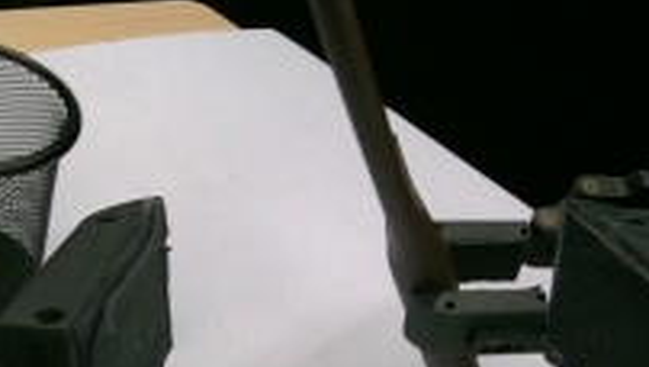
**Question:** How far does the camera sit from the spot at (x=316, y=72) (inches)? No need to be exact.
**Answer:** around 25in

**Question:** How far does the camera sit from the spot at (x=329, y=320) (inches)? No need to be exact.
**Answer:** around 15in

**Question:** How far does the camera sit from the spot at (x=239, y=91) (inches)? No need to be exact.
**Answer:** around 22in

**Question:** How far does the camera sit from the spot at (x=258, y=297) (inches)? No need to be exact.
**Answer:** around 15in

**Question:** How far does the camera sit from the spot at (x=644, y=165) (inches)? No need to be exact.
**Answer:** around 43in

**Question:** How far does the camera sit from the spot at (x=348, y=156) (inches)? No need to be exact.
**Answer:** around 21in

